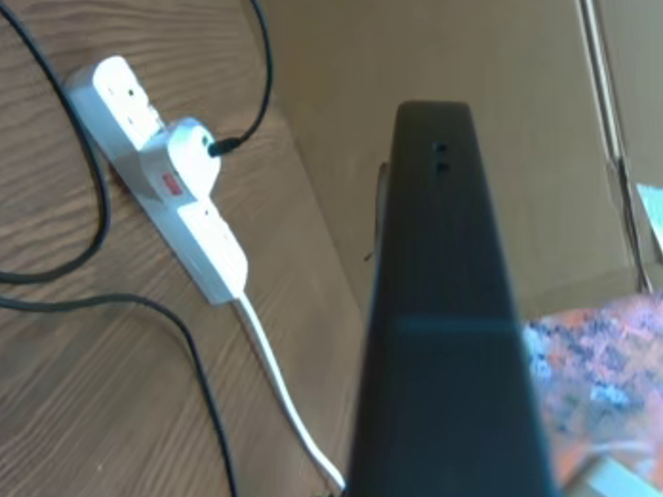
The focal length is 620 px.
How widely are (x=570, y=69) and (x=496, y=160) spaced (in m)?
0.158

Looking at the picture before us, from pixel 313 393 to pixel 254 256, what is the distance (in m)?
0.170

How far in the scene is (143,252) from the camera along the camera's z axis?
0.478 metres

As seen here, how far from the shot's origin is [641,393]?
97.9 centimetres

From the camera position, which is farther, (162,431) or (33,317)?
(162,431)

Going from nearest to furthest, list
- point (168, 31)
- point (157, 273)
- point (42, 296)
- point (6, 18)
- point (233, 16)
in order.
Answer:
point (42, 296), point (6, 18), point (157, 273), point (168, 31), point (233, 16)

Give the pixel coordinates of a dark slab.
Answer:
(441,381)

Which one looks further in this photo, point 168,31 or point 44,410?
point 168,31

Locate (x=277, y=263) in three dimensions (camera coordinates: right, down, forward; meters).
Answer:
(-0.058, 0.018, 0.719)

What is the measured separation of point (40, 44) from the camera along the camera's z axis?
44.3 centimetres

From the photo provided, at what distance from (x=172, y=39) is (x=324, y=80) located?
0.950ft

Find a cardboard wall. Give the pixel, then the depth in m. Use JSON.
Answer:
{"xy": [441, 39], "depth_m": 0.837}

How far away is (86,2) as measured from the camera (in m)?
0.512

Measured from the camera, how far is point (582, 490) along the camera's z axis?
0.507 ft

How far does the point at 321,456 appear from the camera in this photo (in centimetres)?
64.8

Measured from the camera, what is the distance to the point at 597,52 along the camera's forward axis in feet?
2.646

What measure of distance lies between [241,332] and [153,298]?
5.00 inches

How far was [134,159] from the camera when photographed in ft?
1.531

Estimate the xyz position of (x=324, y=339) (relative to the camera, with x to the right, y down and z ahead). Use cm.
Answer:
(-0.6, 11.7, 79.1)
